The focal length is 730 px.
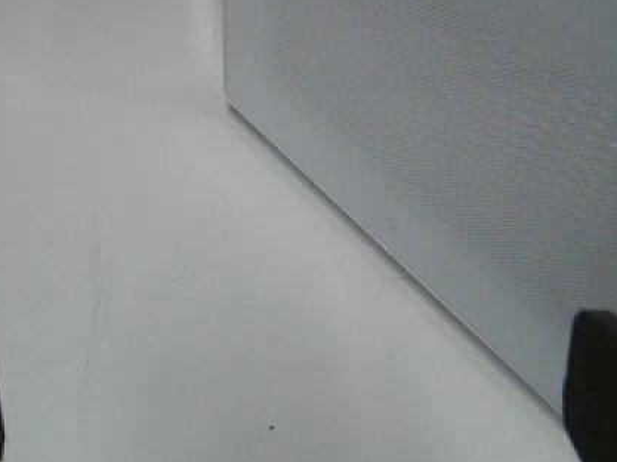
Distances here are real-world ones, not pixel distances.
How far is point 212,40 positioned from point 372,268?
26.4cm

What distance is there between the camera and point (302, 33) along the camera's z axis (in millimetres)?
421

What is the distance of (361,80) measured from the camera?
39.8 cm

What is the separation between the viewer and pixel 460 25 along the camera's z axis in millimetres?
323

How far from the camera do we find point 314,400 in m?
0.404

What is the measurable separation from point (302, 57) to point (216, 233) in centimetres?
12.7

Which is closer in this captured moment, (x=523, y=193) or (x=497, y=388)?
(x=523, y=193)

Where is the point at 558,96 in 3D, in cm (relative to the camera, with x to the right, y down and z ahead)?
(10.2, -5.5, 30.1)

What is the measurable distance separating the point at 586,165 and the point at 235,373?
8.49 inches

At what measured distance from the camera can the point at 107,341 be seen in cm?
41.7

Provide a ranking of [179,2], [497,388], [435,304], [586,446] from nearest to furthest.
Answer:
[586,446], [497,388], [435,304], [179,2]

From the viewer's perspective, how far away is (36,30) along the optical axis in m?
0.600

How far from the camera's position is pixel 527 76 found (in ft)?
1.011

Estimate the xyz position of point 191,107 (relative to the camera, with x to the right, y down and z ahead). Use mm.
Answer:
(-89, -95, 552)

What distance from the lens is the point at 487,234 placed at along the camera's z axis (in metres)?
0.379

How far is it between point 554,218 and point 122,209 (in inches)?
10.89

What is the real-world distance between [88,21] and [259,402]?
0.382 metres

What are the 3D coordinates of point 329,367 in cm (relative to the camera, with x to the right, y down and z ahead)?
(1.2, 7.7, 41.7)

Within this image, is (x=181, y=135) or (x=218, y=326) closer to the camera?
(x=218, y=326)

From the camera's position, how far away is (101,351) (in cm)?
41.3

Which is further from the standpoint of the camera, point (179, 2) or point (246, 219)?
point (179, 2)

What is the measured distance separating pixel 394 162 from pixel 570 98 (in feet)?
0.423

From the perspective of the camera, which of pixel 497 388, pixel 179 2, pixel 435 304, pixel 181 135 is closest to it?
pixel 497 388
